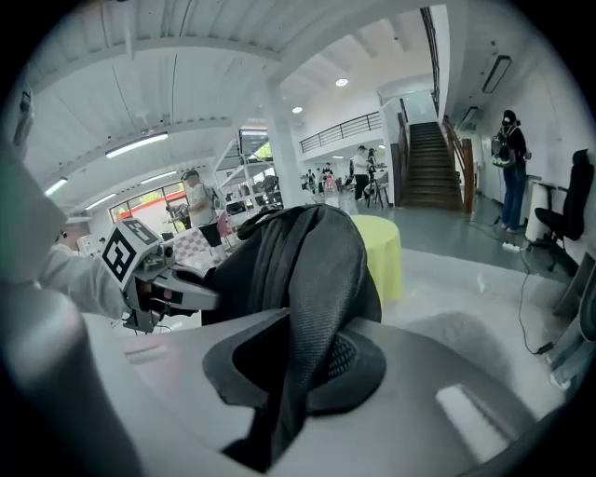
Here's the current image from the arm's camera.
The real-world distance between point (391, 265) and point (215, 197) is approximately eight feet.
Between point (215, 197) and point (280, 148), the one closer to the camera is point (280, 148).
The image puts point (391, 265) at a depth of two feet.
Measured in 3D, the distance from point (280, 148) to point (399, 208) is eight feet.
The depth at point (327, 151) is twenty-three feet.
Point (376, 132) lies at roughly sixteen feet from the camera.
